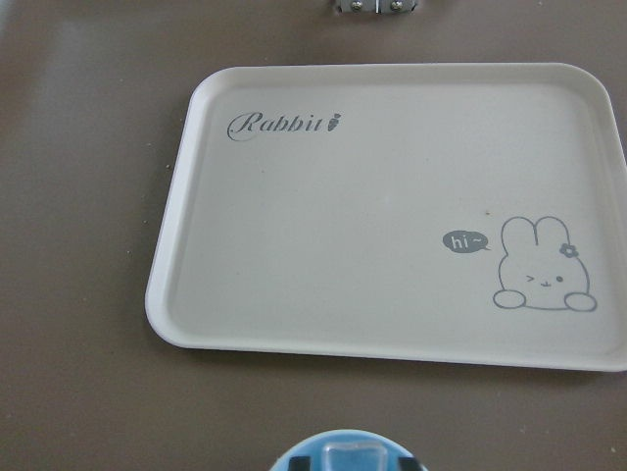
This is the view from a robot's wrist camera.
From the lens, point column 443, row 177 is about 12.5 inches away.
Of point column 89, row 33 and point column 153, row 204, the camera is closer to point column 153, row 204.
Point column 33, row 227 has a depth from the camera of 13.1 inches.
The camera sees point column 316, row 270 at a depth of 11.7 inches.
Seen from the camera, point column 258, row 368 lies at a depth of 10.8 inches.
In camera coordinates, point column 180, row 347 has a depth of 11.2 inches.
